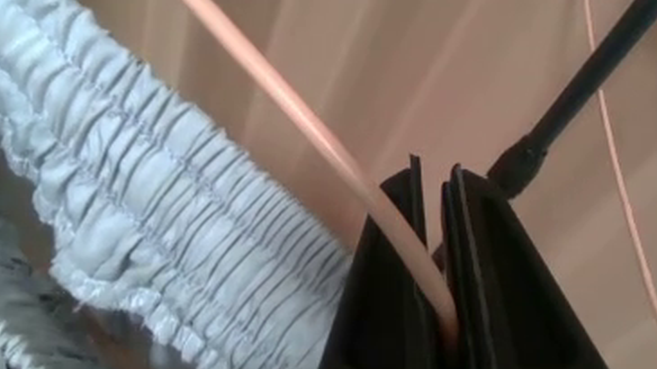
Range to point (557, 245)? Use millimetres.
Around 782 millimetres.
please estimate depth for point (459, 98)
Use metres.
Around 0.655 metres.
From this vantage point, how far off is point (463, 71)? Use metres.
Around 0.629 metres.
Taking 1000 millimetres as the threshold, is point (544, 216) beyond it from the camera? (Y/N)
N.
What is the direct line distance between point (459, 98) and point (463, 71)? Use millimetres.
Around 36 millimetres.
